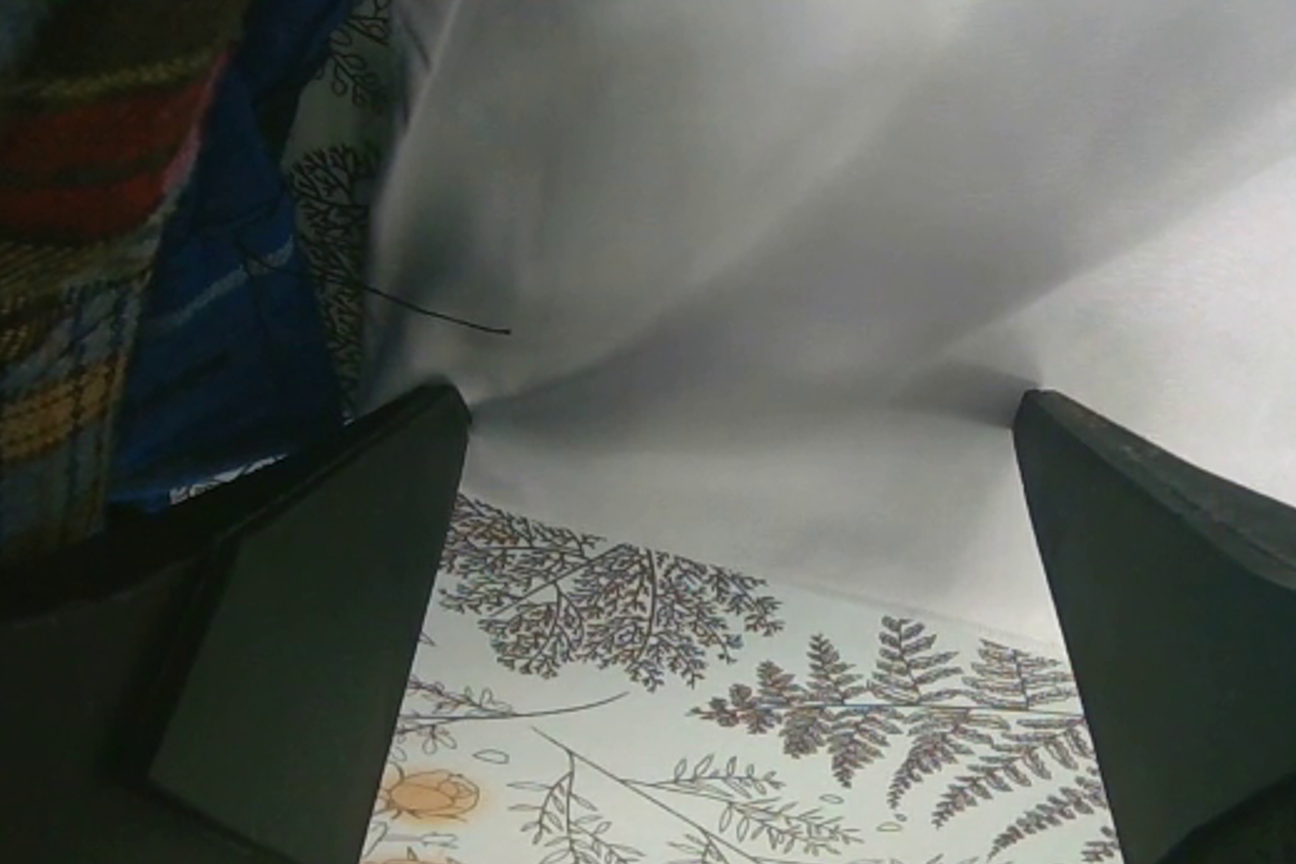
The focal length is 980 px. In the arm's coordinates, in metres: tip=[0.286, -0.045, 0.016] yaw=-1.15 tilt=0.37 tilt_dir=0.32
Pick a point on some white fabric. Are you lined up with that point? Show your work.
White fabric: pixel (897, 48)
Going straight down, the gripper lands at: (737, 402)
Offset right in the picture ≈ 0.021 m
Offset up in the picture ≈ 0.055 m
Picture right, in the arm's axes = (cos(yaw), sin(yaw)) = (cos(-1.15), sin(-1.15)) = (0.408, -0.913)
Picture up, in the arm's axes = (-sin(yaw), cos(yaw)) = (0.913, 0.408)
Move = offset right · picture right + offset up · picture up = 0.021 · (0.408, -0.913) + 0.055 · (0.913, 0.408) = (0.059, 0.003) m
New position = tip + move = (0.286, -0.045) + (0.059, 0.003) = (0.345, -0.042) m
Length of the move = √(0.059² + 0.003²) = 0.059 m
Lined up (within 0.02 m)? 0.059 ≥ 0.02, so no
